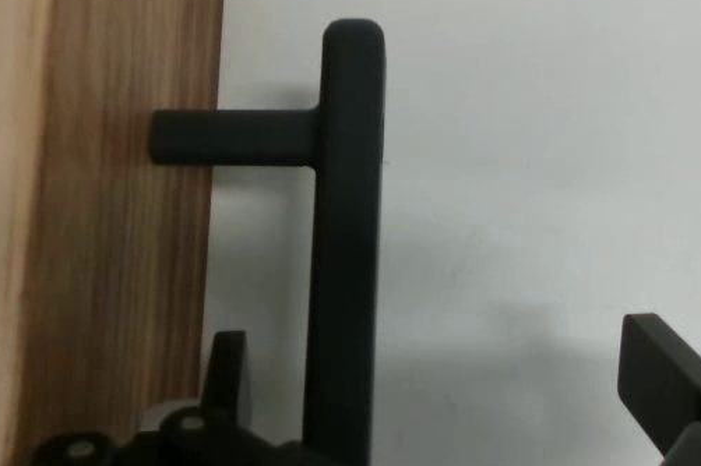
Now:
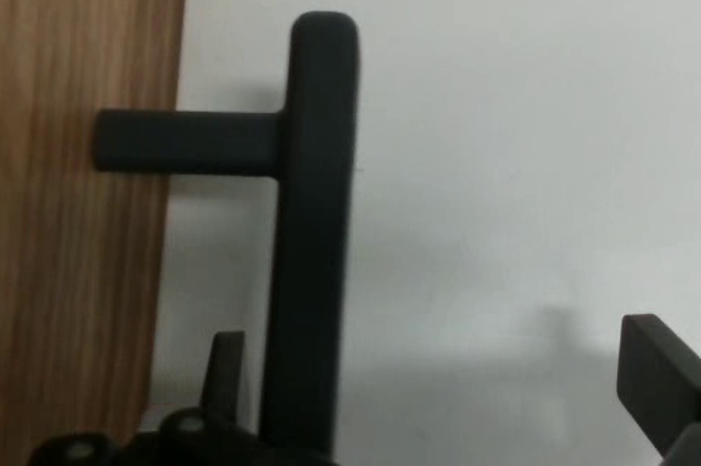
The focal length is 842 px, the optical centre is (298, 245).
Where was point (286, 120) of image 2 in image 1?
[321, 118]
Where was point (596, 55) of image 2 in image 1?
[603, 49]
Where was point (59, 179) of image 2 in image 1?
[124, 171]
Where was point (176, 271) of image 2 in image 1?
[221, 256]
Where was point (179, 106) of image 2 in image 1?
[220, 105]
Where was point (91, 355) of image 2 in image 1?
[152, 328]
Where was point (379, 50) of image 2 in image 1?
[402, 50]
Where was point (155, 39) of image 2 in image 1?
[199, 46]
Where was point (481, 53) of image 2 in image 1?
[496, 50]
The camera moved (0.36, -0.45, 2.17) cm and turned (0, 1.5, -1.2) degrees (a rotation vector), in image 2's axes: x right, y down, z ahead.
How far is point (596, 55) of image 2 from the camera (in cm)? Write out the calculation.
Match in image 1: (603, 49)
Lens distortion: small
Corrected for the turn = (603, 49) rotated by (0, -1.5, 1.2) degrees = (582, 57)
Shift in x = 582 - 596 = -14 px
Pixels from centre = 582 - 298 = 284 px
Depth = (focal length · move right - pixels from centre · move ahead) / shift = (842 · 0.36 - 284 · 2.17) / (-14) = (303.12 - 616.28) / (-14) = -313.16 / (-14) = 22.4 cm
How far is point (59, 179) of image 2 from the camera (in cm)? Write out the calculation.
Match in image 1: (124, 171)
Lens distortion: small
Corrected for the turn = (124, 171) rotated by (0, -1.5, 1.2) degrees = (102, 167)
Shift in x = 102 - 59 = 43 px
Pixels from centre = 102 - 298 = -196 px
Depth = (focal length · move right - pixels from centre · move ahead) / shift = (842 · 0.36 - (-196) · 2.17) / 43 = (303.12 - (-425.32)) / 43 = 728.44 / 43 = 16.9 cm
